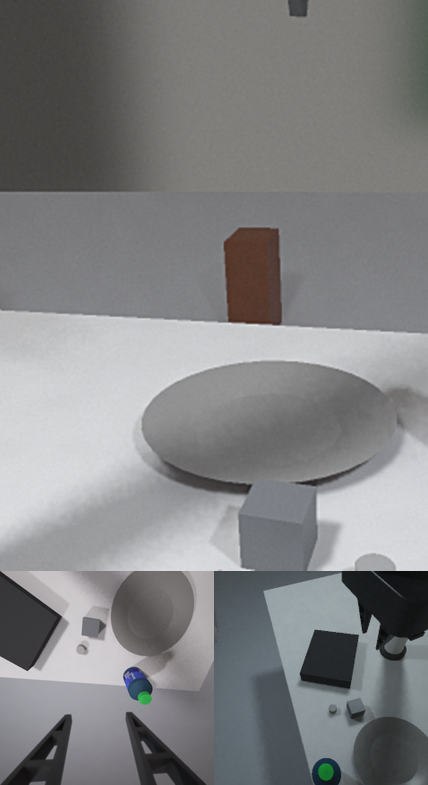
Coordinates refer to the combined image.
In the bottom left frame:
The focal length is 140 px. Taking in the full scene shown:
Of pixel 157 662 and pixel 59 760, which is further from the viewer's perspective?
pixel 157 662

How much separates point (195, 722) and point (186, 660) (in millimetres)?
1461

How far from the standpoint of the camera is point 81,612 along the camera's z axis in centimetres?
35.2

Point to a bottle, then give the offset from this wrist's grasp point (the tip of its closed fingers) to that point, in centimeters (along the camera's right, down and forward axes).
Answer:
(138,685), offset (8.3, -0.6, 25.9)

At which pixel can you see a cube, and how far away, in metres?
[90,626], 0.331 metres

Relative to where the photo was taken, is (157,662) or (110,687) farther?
(110,687)

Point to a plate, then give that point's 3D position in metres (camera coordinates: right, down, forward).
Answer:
(152,611), at (0.118, -0.173, 0.358)

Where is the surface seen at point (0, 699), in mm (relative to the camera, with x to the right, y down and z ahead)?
(-979, 194, 1256)

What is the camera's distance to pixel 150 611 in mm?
358

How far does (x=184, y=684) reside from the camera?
471 mm

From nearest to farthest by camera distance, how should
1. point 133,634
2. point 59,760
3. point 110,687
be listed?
point 59,760, point 133,634, point 110,687

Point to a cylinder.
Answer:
[80,649]

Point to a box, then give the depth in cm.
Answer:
[6, 617], 30.6 cm

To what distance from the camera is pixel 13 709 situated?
131.4 cm

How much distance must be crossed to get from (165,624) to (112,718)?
47.96 inches

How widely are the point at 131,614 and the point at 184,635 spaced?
0.168m

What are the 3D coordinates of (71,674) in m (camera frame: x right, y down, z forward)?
(-0.111, -0.012, 0.427)

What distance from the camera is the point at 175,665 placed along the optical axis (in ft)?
1.438

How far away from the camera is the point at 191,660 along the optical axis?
43.4 centimetres

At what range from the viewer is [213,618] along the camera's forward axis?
38.1 cm

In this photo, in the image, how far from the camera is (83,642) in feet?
1.265

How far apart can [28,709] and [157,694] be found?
1.255m
